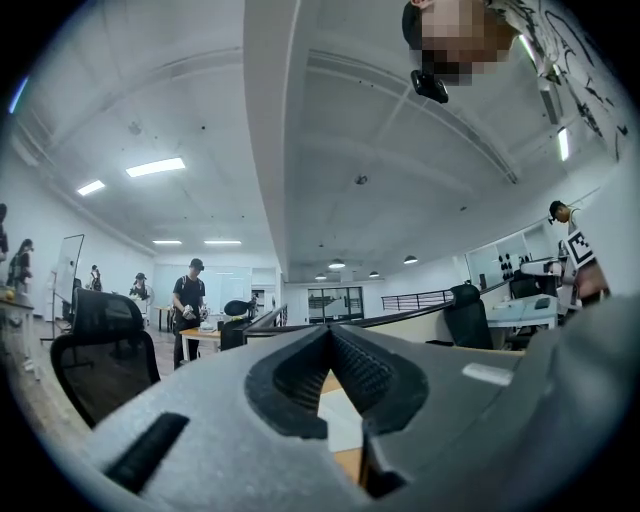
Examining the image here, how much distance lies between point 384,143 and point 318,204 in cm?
203.8

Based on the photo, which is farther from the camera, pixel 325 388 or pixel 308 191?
pixel 308 191

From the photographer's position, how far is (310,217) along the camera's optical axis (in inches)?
164.04

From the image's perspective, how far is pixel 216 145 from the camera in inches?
77.08

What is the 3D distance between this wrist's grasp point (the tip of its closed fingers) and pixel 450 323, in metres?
1.259

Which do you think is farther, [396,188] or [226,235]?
[226,235]

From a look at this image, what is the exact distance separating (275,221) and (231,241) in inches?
120.34

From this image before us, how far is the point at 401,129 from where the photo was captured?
6.132 ft

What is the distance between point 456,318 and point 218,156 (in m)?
3.961

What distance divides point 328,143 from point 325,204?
1627 millimetres

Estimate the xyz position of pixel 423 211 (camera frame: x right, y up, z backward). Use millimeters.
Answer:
(2940, 1245, -3986)

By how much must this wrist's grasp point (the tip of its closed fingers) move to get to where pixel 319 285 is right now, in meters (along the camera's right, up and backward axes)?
(-0.270, -1.458, -6.808)

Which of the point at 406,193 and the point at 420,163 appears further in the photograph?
the point at 406,193

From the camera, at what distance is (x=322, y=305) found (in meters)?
6.649

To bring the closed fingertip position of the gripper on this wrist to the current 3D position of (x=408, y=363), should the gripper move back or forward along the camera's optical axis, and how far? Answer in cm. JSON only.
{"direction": "back", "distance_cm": 5.4}

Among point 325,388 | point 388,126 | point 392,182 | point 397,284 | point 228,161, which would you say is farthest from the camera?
point 397,284

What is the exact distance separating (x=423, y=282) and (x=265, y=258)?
6.242m

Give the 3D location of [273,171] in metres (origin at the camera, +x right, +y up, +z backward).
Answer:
(-0.415, 0.657, -1.095)

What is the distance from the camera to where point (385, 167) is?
2.643 meters

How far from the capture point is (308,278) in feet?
22.012

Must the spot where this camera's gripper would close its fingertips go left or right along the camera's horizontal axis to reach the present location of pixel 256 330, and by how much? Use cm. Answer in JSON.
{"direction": "left", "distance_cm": 38.4}

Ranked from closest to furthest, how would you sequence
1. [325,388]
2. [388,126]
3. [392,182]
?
[325,388], [388,126], [392,182]

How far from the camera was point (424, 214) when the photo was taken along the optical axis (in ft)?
13.500

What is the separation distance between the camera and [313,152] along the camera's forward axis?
7.644 feet

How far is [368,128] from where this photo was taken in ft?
6.288

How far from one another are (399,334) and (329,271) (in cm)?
619.6

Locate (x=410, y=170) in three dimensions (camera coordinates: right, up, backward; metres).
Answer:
(1.762, 1.710, -2.660)
